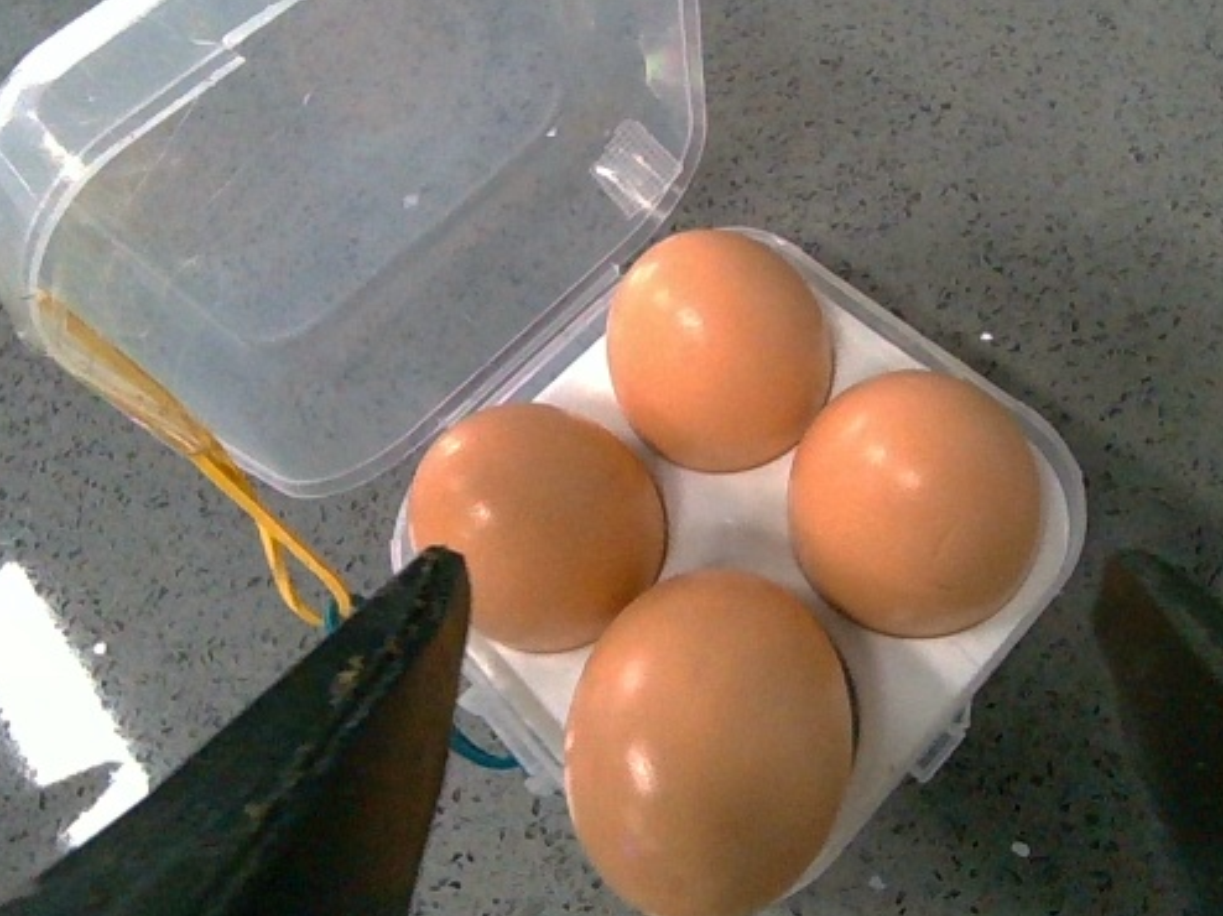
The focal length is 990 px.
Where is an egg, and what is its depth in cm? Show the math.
Pixel: (709, 756)
Endpoints: (565, 746), (852, 746)
Apparent span = 852 - 565 = 287 px
Real span: about 4.0 cm
Distance = focal length * real span / apparent span = 990 * 4.0 / 287 = 13.8 cm
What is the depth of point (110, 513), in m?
0.242
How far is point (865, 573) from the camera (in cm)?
15.3
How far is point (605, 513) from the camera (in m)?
0.163
